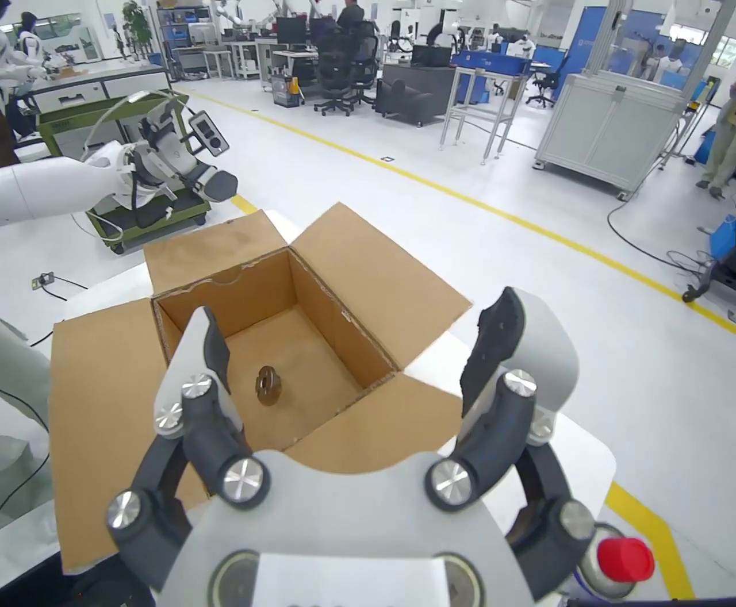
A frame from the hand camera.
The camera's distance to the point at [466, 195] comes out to 236.7 cm.
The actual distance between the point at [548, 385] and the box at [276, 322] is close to 54.0 cm.
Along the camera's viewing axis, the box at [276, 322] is 56.5 cm out.
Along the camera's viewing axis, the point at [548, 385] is 7.5 cm out.
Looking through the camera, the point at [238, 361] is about 50.5 cm away.
